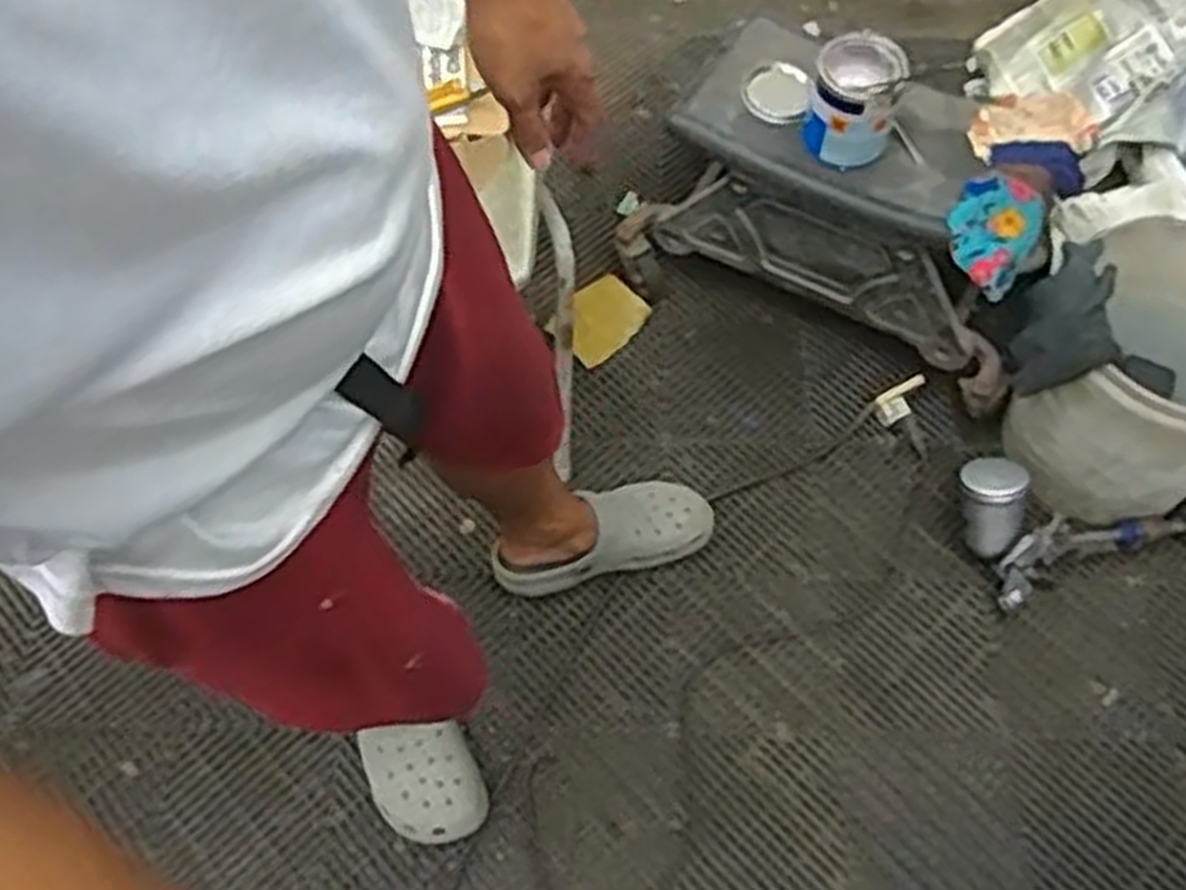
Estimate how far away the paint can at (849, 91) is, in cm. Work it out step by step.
Endpoints: (874, 32), (830, 166)
Actual span ~ 17.1 cm
Span in pixels = sqrt((874 - 830)**2 + (166 - 32)**2) = 141 px
Focal length ~ 1090 px
Depth = focal length * actual span / span in pixels = 1090 * 17.1 / 141 = 132.2 cm
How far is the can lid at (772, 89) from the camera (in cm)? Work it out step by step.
Endpoints: (741, 92), (810, 92)
Actual span ~ 8.9 cm
Span in pixels = 810 - 741 = 69 px
Depth = focal length * actual span / span in pixels = 1090 * 8.9 / 69 = 140.6 cm
